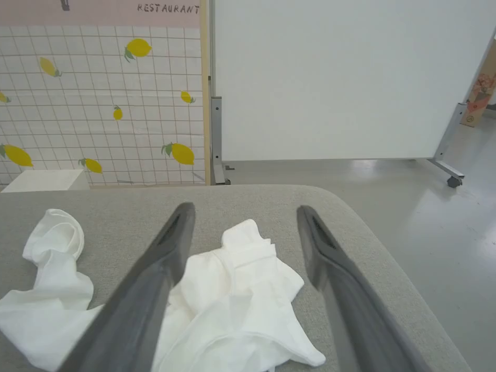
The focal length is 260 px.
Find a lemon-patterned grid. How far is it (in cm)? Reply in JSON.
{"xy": [56, 96], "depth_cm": 82.0}
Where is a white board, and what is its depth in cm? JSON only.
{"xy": [344, 74], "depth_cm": 102.4}
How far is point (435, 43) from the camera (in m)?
0.98
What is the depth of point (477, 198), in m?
1.11
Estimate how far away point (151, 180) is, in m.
1.03
